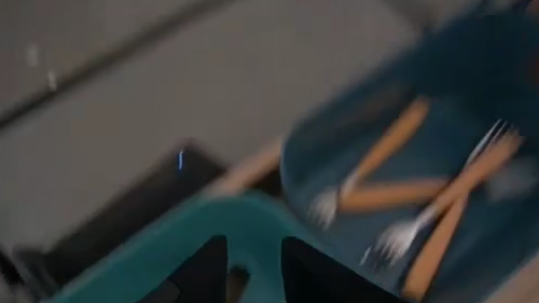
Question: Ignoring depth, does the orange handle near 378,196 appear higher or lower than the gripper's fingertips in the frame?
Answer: In the frame, the orange handle near 378,196 appears higher than the gripper's fingertips.

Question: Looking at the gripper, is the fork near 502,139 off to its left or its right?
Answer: Should be right.

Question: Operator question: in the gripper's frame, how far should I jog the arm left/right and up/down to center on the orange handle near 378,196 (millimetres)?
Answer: You'd move 134 mm right and 60 mm down.

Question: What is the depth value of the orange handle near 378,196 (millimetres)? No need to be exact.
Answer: Roughly 335 mm.

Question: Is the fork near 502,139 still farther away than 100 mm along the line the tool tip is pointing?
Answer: Yes.

